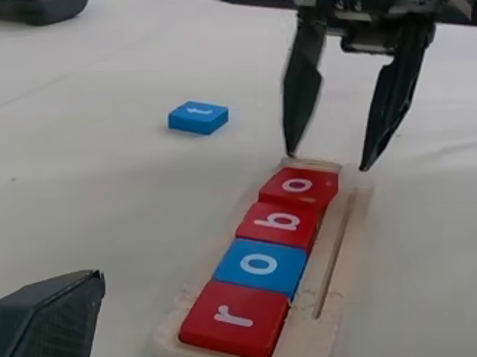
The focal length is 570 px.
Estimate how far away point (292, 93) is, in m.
0.315
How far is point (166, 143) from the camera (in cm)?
35.7
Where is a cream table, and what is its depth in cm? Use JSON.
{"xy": [12, 198], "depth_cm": 29.4}
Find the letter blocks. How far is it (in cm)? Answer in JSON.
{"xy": [263, 265], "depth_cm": 23.6}
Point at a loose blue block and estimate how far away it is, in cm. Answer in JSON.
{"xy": [197, 116], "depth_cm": 37.3}
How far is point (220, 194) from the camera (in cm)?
30.1
